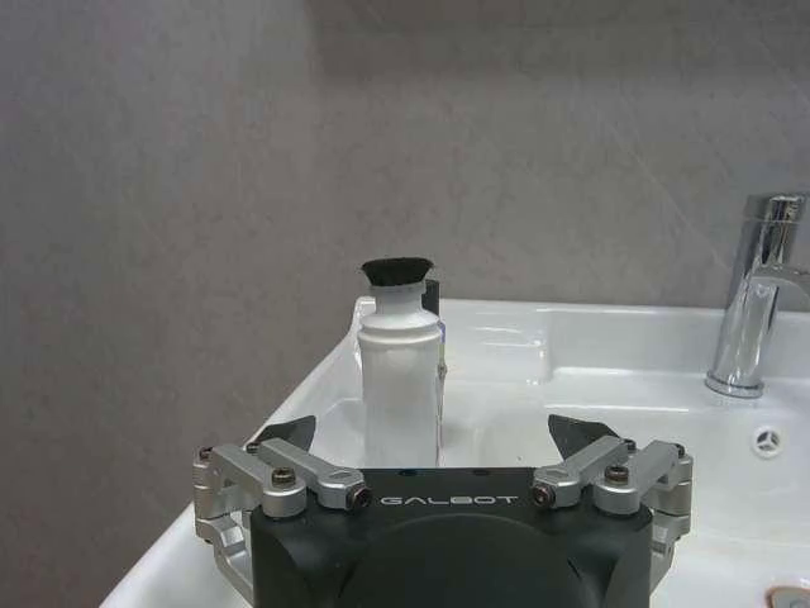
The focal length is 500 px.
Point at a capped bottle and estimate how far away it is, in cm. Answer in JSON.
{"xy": [401, 367], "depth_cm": 22.2}
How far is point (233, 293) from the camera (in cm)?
60.2
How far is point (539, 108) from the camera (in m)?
0.524
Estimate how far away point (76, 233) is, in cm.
60.8
